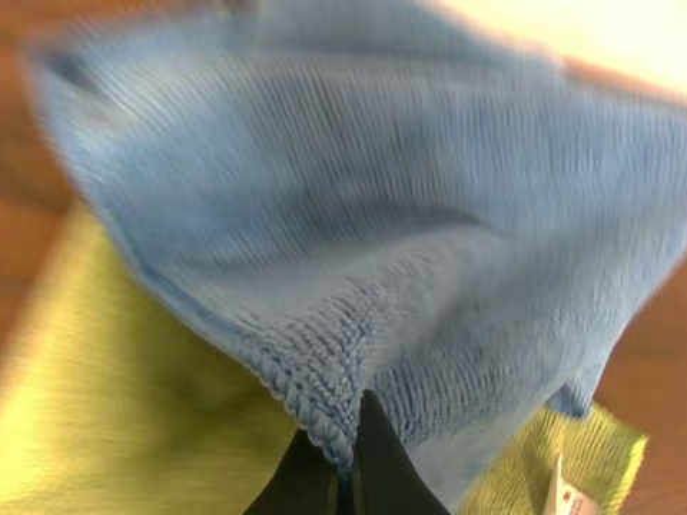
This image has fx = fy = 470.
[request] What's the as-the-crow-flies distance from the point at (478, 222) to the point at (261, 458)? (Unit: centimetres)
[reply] approx 12.0 centimetres
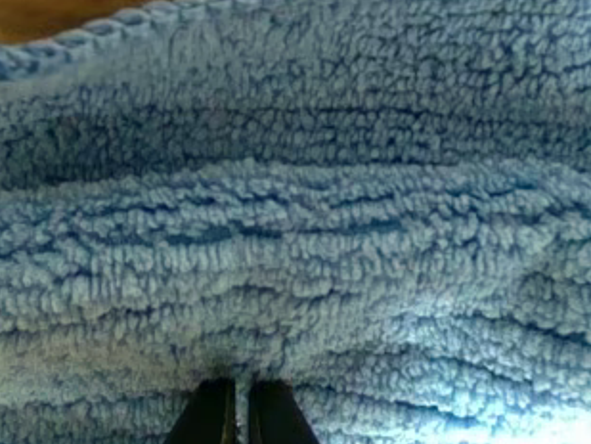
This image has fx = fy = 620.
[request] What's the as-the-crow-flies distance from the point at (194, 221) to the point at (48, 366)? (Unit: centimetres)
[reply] approx 2.7 centimetres
